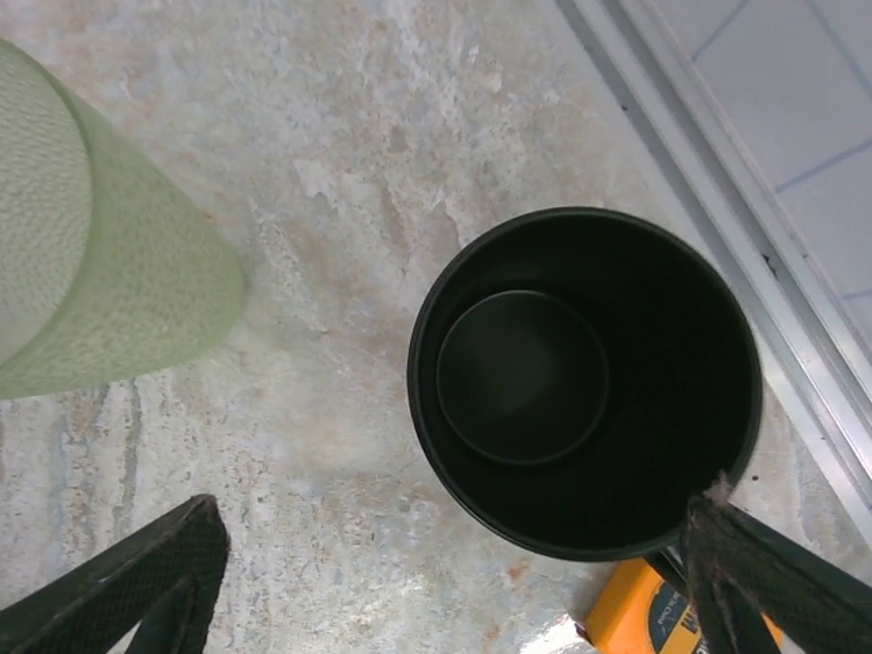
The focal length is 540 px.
Input: After swapping the green tumbler with the black mug, is the green tumbler on the right or left side of the black mug, as seen by the camera?
A. left B. right
Output: B
Input: Which half of the picture would contain the green tumbler, left or right, after a flip that keeps the top and bottom edges where they are?
A. right B. left
Output: A
Input: Which side edge of the image, right or left, would the black mug reach if pushed sideways along the longest route out?
A. right B. left
Output: B
Input: With depth measured from the camera, does `depth(the green tumbler) < depth(the black mug)` hold?
A. yes B. no
Output: A
Input: If the true camera distance of the black mug were mistakenly recorded as the distance of the green tumbler, would the recorded value for the green tumbler be too low or too high?
A. too low B. too high
Output: B
